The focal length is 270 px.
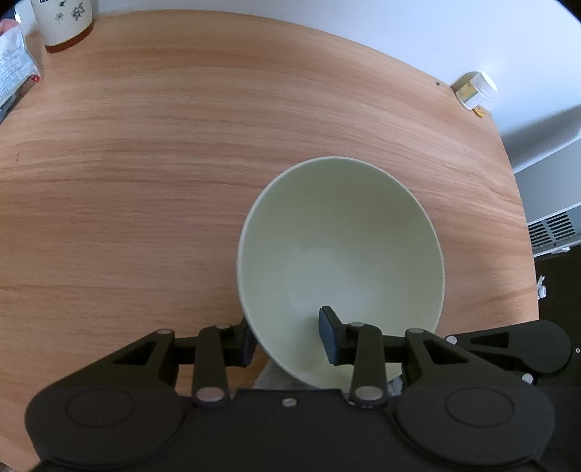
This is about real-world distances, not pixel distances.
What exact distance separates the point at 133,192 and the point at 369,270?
163 mm

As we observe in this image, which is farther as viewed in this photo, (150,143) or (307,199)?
(150,143)

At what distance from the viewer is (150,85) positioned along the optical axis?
18.2 centimetres

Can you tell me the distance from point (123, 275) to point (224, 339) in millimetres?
102

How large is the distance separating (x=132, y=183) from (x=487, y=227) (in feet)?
1.261

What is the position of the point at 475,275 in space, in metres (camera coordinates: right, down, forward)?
(0.208, 0.031, 0.252)

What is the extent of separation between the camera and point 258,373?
16.2 centimetres

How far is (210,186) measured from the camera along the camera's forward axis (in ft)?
0.597

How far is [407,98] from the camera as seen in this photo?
0.935ft

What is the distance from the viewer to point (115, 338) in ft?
0.457

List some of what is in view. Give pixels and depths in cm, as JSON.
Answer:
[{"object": "small white jar", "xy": [476, 89], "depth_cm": 30.2}, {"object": "pale green bowl", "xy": [341, 254], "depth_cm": 14.9}, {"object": "wooden table", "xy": [145, 163], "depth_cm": 16.9}]

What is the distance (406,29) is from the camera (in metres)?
0.252

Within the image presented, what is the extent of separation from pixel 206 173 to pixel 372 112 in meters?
0.187

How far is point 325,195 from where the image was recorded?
135 mm

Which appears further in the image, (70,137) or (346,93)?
(346,93)

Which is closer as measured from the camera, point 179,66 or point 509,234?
point 179,66

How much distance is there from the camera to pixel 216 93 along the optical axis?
20.0 centimetres

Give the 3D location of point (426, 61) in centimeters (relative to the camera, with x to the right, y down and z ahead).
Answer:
(21.1, -28.7, 30.5)
